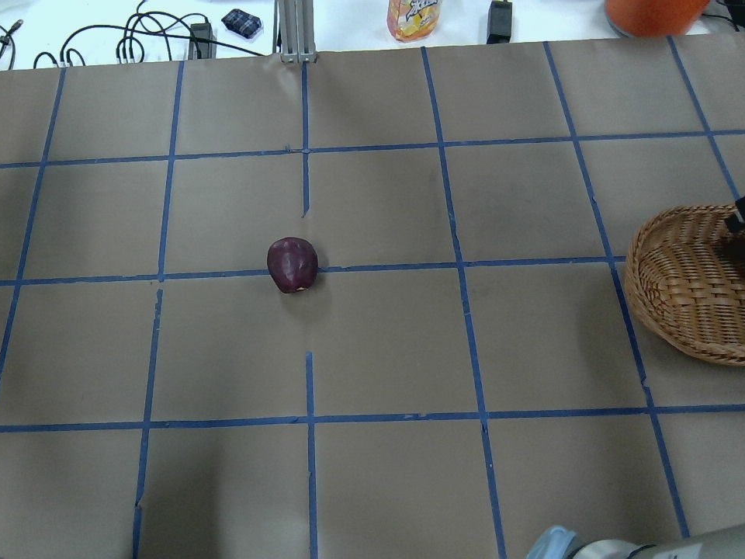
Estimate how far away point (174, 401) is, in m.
0.805
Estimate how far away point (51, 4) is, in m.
1.301
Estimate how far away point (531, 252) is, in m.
0.873
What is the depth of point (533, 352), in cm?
80.7
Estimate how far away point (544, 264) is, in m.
0.866
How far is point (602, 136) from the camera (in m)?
0.956
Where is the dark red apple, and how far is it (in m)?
(292, 262), 0.816 m
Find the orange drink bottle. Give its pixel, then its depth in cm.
(406, 20), 113.8 cm
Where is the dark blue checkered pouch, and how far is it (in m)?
(239, 22), 1.208 m
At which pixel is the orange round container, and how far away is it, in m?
(629, 18), 1.113 m
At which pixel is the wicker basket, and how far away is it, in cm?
(694, 296), 80.9 cm
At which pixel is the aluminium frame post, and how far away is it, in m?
(297, 43), 1.023 m
